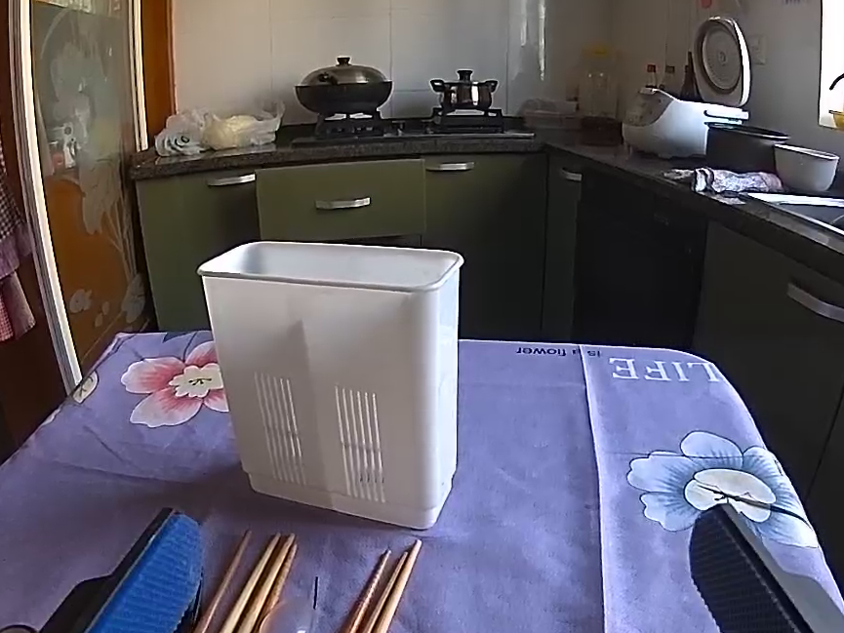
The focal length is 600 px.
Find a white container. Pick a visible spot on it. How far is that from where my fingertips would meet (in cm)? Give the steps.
Where the fingertips would meet: pixel (443, 516), depth ≈ 12.9 cm
White container: pixel (337, 343), depth ≈ 30.6 cm
Forward = object depth − fingertip depth = 30.6 − 12.9 = 17.7 cm
Right of the fingertips ≈ -5.3 cm
Down from the fingertips ≈ -4.0 cm
Straight-line distance = √(forward² + right² + down²) = √(17.7² + (-5.3)² + (-4.0)²) = 18.9 cm
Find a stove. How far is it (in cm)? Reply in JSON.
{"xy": [483, 123], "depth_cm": 190.5}
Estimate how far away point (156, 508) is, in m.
0.364
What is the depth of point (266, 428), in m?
0.351
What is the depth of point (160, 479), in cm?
39.3
